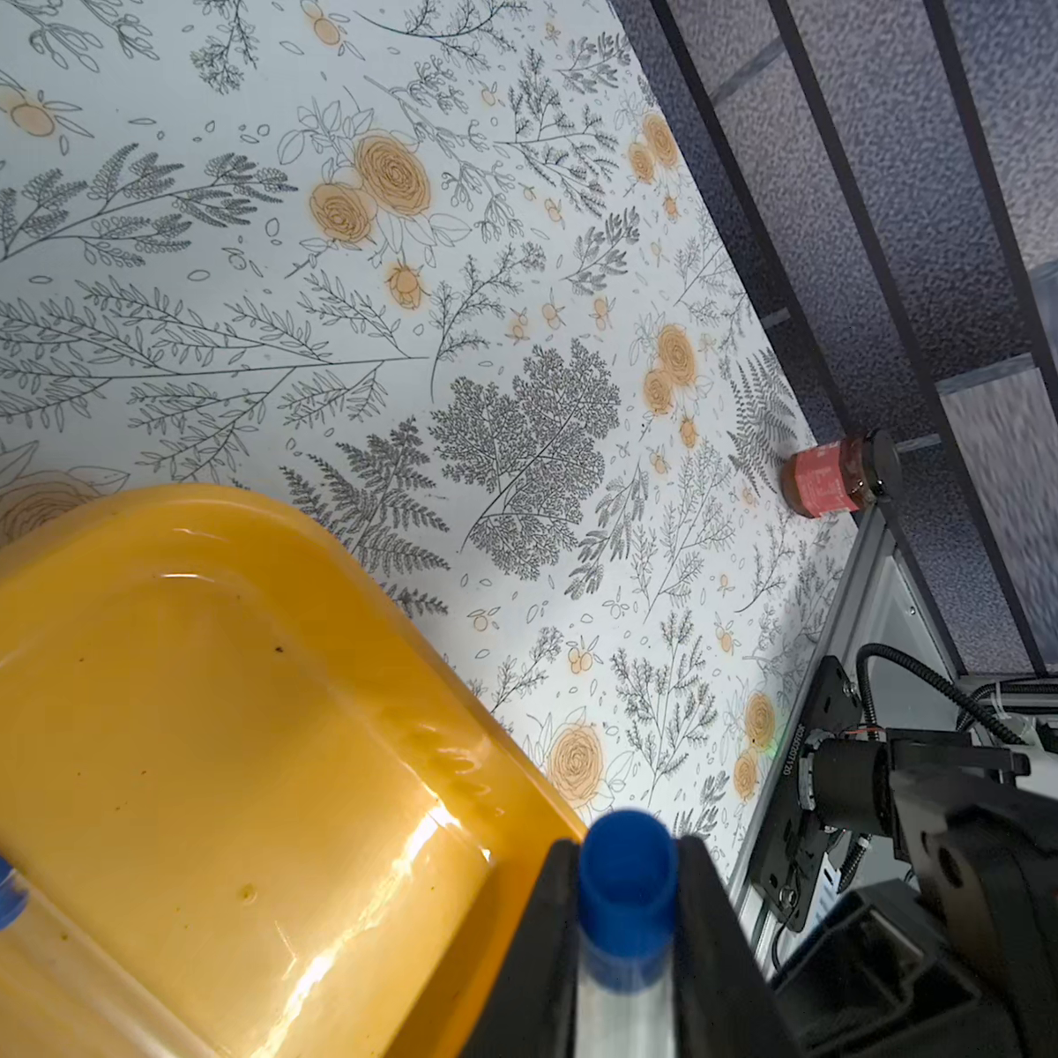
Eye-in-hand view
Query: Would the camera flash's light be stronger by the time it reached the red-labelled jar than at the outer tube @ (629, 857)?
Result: no
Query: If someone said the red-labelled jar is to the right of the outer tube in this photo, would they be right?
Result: yes
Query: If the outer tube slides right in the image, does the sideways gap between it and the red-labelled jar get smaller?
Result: yes
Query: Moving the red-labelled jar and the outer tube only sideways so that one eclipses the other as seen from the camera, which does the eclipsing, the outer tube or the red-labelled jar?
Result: the outer tube
